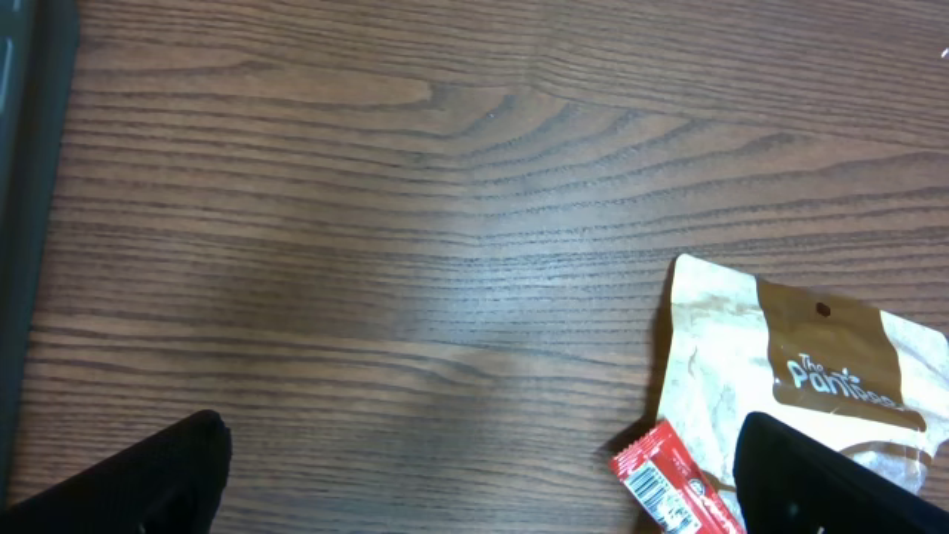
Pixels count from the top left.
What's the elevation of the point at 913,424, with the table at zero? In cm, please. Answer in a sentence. It's 3.5 cm up.
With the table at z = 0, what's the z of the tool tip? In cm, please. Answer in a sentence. I'd estimate 12.8 cm.
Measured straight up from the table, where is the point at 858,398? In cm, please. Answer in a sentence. Its height is 3.1 cm.
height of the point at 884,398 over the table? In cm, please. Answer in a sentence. Its height is 2.7 cm.
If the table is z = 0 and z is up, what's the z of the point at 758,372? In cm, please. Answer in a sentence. It's 2.6 cm up.
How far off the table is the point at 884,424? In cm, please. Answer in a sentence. It's 3.6 cm up.
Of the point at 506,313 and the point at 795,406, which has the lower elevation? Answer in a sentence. It's the point at 506,313.
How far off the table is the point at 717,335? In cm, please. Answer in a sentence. It's 1.9 cm up.
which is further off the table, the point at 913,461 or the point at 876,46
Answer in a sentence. The point at 913,461 is higher.
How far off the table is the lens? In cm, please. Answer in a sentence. It's 22.4 cm up.
